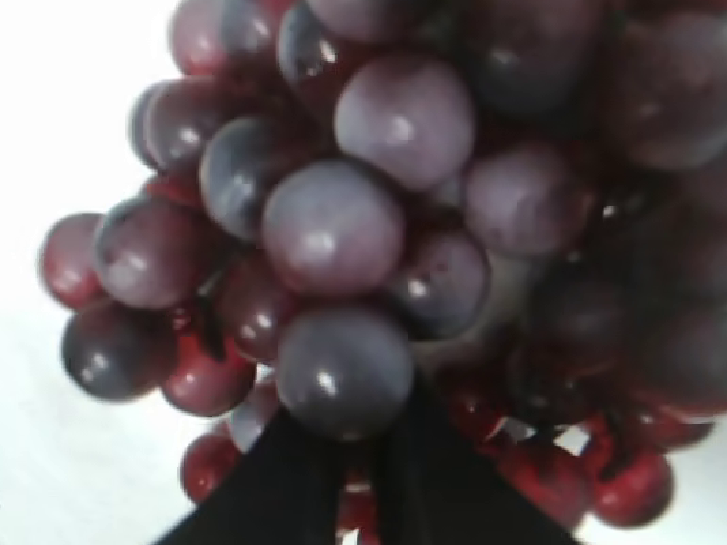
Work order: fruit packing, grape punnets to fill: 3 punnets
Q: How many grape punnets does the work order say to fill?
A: The work order says to fill 3 punnets.
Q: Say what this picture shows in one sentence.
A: It is a close-up of a bunch of reddish-purple grapes with a dark gripper at the bottom of the frame.
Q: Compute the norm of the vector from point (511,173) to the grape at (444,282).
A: The distance separating point (511,173) and the grape at (444,282) is roughly 0.7in.
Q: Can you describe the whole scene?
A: A big bunch of dark red and purple grapes fills most of the view, against a plain white background. Dark, blurry gripper fingers reach in from the bottom edge, close to the grapes. Some of the lower grapes look bright red, while others have a dusty, greyish sheen.
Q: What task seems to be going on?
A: Grasping or picking grapes.
